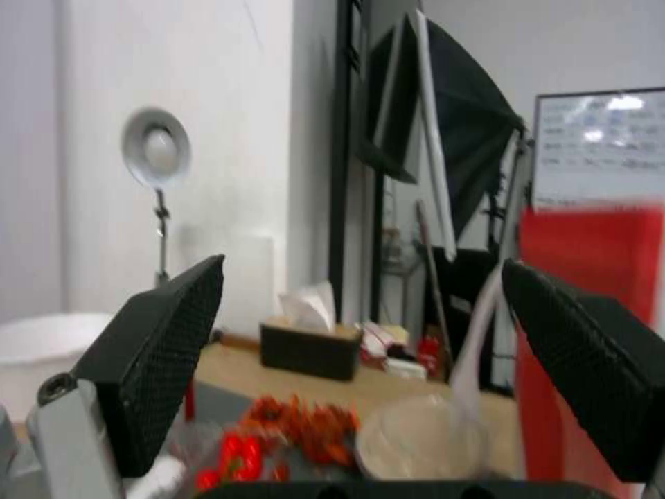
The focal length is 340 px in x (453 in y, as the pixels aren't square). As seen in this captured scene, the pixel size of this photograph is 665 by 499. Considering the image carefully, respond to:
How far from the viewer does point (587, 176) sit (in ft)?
6.734

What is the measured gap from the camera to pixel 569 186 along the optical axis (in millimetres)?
2094

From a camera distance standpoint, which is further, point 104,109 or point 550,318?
point 104,109

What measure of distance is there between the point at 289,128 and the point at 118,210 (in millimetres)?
644

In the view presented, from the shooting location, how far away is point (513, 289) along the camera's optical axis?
11.6 cm

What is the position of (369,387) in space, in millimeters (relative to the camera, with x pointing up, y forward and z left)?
(-227, 737, -80)

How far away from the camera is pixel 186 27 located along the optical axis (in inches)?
38.26

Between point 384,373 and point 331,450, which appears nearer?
point 331,450

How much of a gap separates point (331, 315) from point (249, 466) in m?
0.387

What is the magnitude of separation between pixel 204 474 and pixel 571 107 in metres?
2.484

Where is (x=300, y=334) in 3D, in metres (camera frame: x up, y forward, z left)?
(-0.144, 0.760, 0.073)

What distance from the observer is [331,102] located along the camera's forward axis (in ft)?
3.534

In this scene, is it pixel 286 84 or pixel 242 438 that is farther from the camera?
pixel 286 84

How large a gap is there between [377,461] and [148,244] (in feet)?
2.979

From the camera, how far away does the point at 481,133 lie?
4.068 ft

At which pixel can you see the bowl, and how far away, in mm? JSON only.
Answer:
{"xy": [415, 444], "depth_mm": 502}

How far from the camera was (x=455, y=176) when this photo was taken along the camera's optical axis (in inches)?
48.45

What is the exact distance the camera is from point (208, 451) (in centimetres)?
47.2
